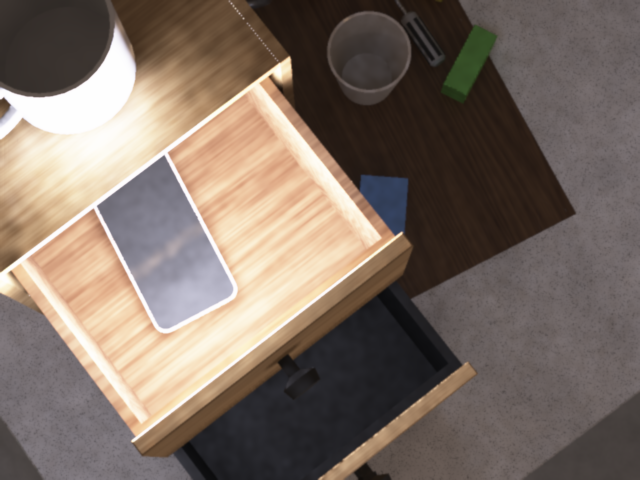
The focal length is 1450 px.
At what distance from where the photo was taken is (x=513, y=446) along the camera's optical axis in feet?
5.154

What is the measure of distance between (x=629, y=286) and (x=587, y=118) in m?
0.195

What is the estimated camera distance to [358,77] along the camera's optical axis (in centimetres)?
163.1

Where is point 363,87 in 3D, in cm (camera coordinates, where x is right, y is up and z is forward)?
(4.9, 17.2, 162.9)

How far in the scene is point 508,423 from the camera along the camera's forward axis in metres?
1.575

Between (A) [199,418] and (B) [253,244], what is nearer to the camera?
(A) [199,418]

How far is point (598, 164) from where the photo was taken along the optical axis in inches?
63.73

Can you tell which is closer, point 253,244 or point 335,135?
point 253,244

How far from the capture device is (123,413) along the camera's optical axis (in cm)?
97.0

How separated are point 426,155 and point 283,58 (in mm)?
670

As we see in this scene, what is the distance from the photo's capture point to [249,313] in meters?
1.099

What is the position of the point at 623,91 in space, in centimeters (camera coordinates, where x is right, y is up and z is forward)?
(34.2, 16.8, 163.1)

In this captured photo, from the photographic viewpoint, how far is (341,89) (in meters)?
1.633

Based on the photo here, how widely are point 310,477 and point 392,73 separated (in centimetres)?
63.2

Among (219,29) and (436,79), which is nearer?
(219,29)

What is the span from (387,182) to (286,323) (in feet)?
2.136

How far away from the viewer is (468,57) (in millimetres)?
1597
